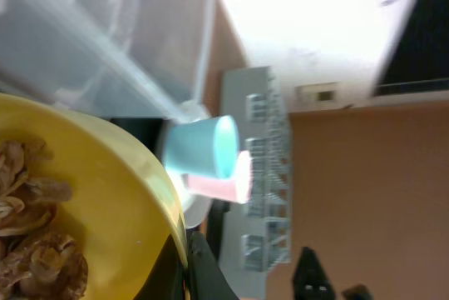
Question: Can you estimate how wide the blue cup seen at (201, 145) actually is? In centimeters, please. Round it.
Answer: It's about 6 cm across.

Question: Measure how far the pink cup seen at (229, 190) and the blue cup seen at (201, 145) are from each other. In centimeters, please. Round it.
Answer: Straight line: 11 cm.

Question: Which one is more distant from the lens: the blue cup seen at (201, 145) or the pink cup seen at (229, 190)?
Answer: The pink cup is the more distant one.

